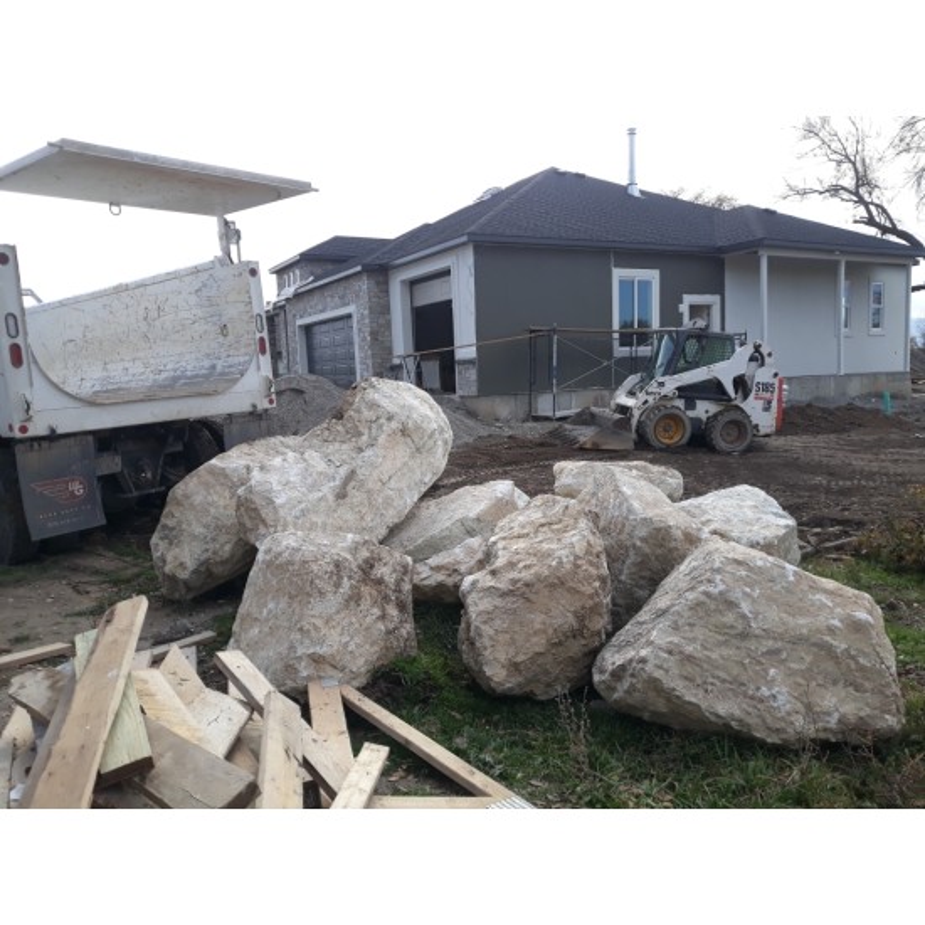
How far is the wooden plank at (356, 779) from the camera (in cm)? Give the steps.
Endpoints: (381, 744), (347, 809)
Actual span ≈ 27.9 cm
Apparent span = √((381 - 347)² + (809 - 744)²) = 73 px
Focal length ≈ 800 px
Distance = focal length × actual span / apparent span = 800 × 27.9 / 73 = 305.8 cm
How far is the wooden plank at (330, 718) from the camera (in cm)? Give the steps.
Endpoints: (328, 682), (344, 766)
Actual span ≈ 38.9 cm
Apparent span = √((344 - 328)² + (766 - 682)²) = 86 px
Distance = focal length × actual span / apparent span = 800 × 38.9 / 86 = 361.9 cm
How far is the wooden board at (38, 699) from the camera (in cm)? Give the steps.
Endpoints: (8, 685), (66, 685)
Actual span ≈ 23.8 cm
Apparent span = 66 - 8 = 58 px
Distance = focal length × actual span / apparent span = 800 × 23.8 / 58 = 328.3 cm
